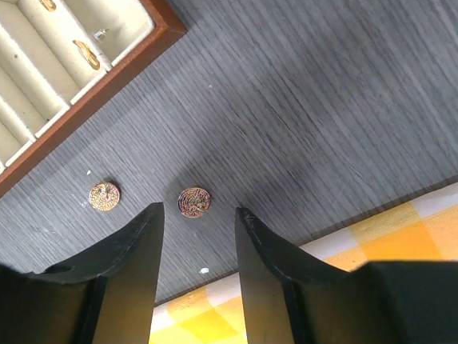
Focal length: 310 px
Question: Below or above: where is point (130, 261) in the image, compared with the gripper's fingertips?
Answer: Below.

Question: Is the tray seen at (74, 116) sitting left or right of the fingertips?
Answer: Left.

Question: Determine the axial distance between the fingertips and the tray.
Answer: 2.0 cm.

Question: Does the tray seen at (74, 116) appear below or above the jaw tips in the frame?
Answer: Above.

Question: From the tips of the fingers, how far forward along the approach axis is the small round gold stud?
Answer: 0.6 cm.

